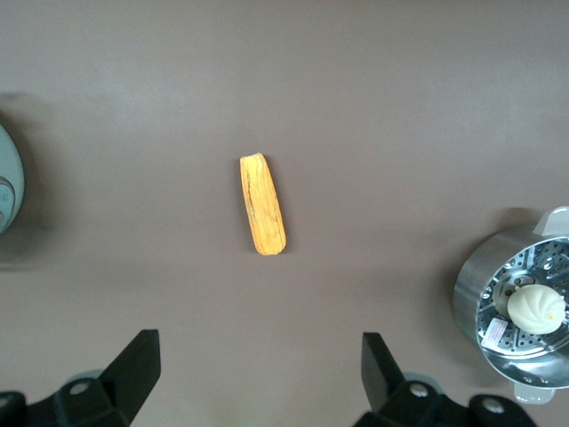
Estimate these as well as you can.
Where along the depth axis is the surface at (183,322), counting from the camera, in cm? Roughly 59.6 cm.
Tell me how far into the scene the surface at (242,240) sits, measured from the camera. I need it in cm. Its depth is about 56.3 cm.
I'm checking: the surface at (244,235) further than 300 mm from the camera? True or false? True
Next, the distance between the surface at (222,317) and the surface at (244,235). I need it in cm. They're about 15.2 cm apart.
